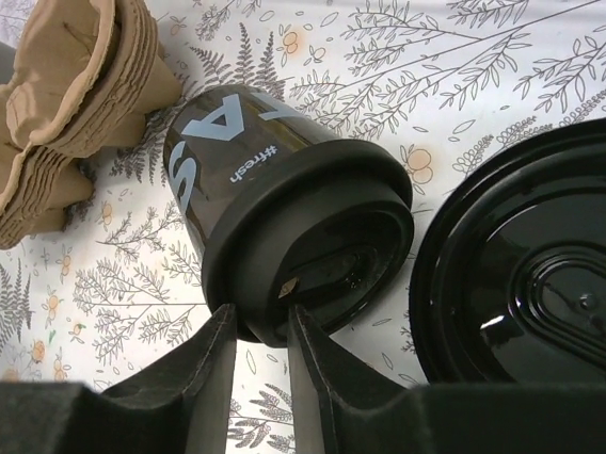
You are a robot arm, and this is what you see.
In the camera image, which way does the gripper travel when it goes straight from the black coffee cup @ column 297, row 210 over to the lid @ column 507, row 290: right or left?
(a) right
(b) left
=> a
If the lid were in the middle of the frame, which direction, right or left, would the camera turn to put the black coffee cup there instead?
(a) left
(b) right
=> a
